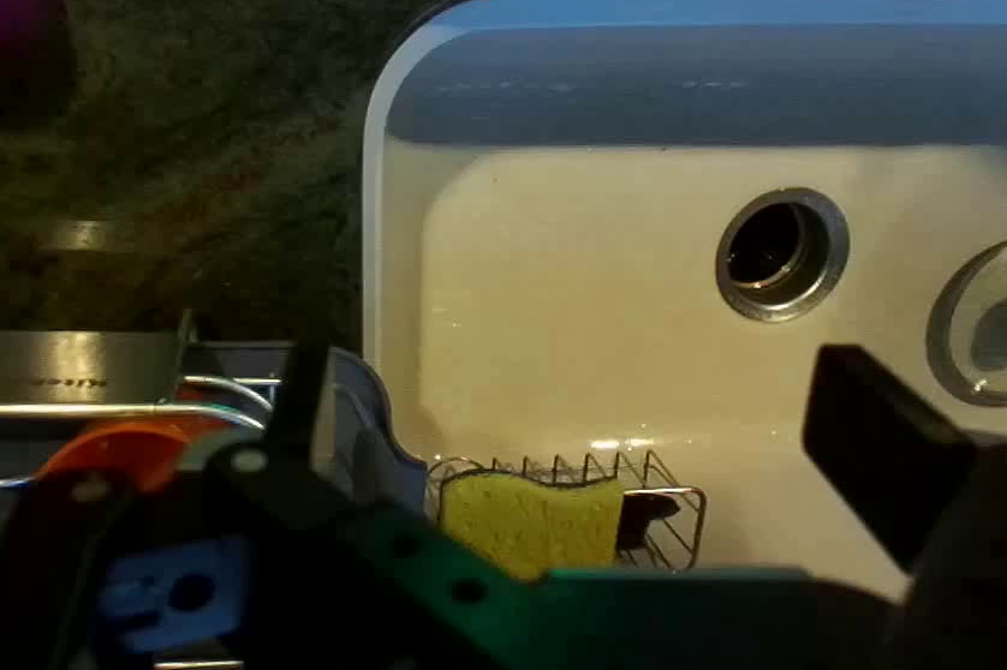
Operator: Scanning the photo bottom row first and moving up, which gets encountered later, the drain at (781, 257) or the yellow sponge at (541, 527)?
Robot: the drain
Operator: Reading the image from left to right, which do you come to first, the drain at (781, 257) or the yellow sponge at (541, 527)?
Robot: the yellow sponge
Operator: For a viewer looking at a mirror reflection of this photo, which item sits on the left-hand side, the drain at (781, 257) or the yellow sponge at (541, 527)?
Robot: the drain
